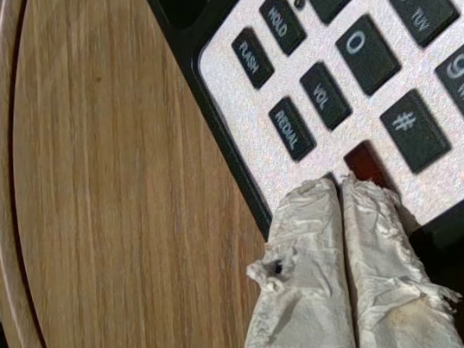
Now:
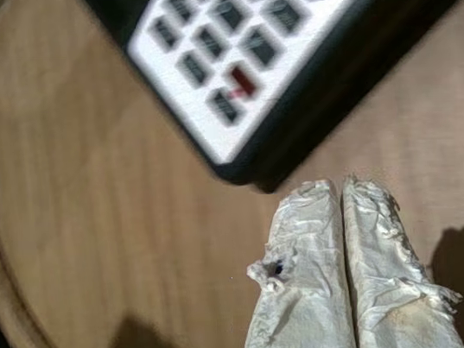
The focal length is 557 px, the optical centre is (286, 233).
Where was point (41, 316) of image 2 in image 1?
out of view
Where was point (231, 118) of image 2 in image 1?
hidden
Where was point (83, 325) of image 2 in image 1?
out of view
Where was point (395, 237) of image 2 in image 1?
on the gripper
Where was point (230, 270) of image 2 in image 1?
out of view
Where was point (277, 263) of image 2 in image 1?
on the gripper
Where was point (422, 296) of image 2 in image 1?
on the gripper
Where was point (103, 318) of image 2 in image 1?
out of view
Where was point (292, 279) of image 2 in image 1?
on the gripper
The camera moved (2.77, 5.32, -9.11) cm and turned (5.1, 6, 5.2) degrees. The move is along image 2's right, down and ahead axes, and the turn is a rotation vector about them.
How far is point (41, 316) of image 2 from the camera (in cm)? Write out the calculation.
Same point in image 1: out of view, so can't triangulate
Estimated depth: about 31.6 cm
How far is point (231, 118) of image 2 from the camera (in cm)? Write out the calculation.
Same point in image 1: hidden, so can't triangulate
Estimated depth: about 21.9 cm
